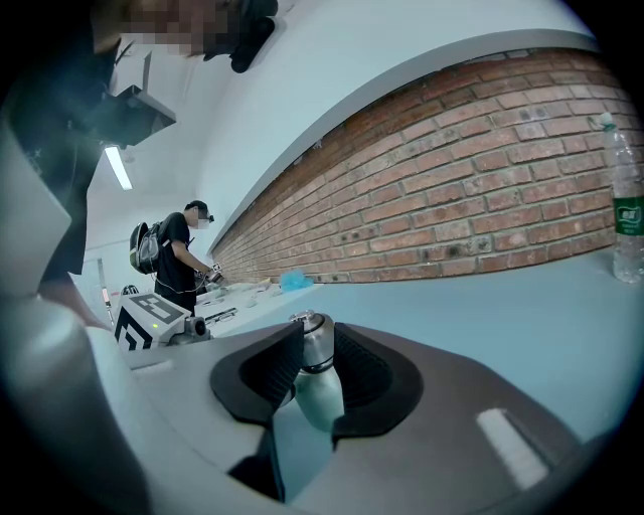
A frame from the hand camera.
Q1. What is the distance between the camera and the lid near (313,337), in cm? No need to be exact.
A1. 12

Q2. What is the distance between the camera and the spot at pixel (354,245), in cm? No need to be exact.
A2. 61

Q3. What is the distance between the camera and the spot at pixel (344,253), in cm? No need to be exact.
A3. 65

Q4. What is the distance between the camera and the spot at pixel (268,204), in cm? No need to be exact.
A4. 99

Q5. What is the distance between the camera and the spot at pixel (318,133), in cm? No need to be exact.
A5. 52

Q6. What is the distance between the camera and the spot at pixel (432,317), in cm? No need to be exact.
A6. 27

